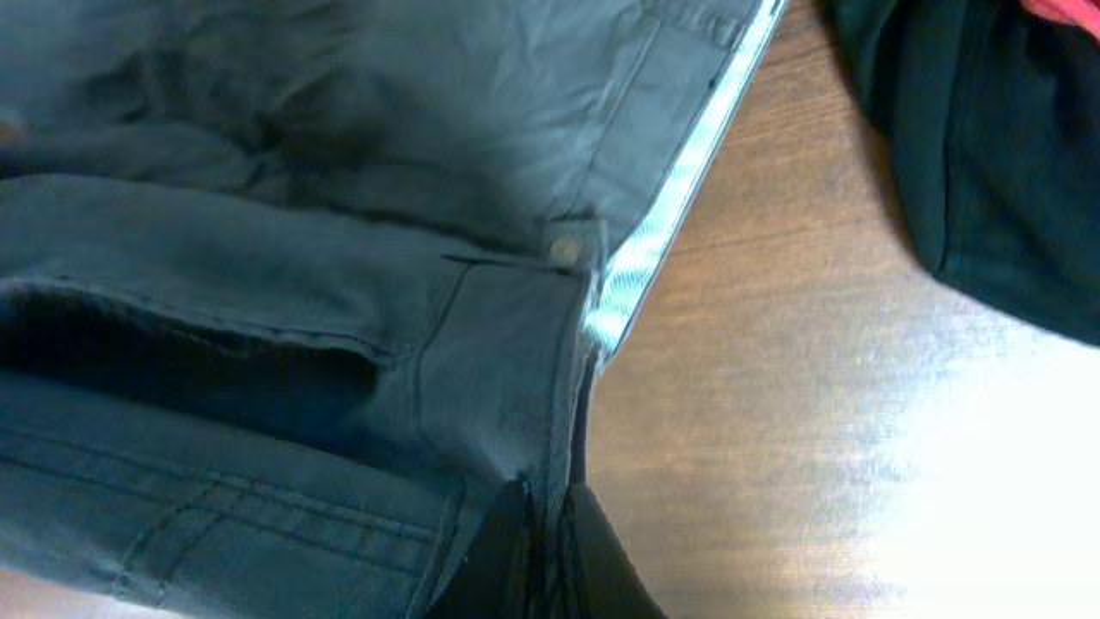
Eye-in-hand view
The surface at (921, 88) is 2.1 centimetres above the work surface.
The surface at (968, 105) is 2.0 centimetres above the work surface.
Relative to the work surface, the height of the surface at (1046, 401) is 0.0 centimetres.
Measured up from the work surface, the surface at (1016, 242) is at 1.5 centimetres.
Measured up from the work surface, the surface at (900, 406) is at 0.0 centimetres.
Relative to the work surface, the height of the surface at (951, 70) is 2.2 centimetres.
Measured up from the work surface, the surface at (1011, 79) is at 2.1 centimetres.
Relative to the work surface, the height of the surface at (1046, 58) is 2.3 centimetres.
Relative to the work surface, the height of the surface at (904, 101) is 2.0 centimetres.
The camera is 27.4 centimetres above the work surface.
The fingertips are 19.2 centimetres off the work surface.
